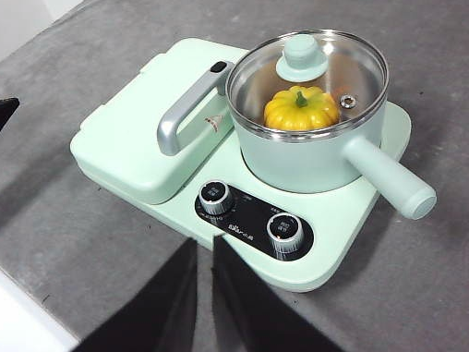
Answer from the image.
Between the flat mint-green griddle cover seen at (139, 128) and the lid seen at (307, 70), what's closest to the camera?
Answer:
The lid is closer.
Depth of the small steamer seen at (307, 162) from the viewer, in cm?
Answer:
Around 39.4 cm.
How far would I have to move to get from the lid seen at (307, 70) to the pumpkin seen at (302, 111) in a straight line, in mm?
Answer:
The distance is about 57 mm.
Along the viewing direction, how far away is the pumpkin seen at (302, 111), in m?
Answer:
The pumpkin seen at (302, 111) sits about 0.439 m away.
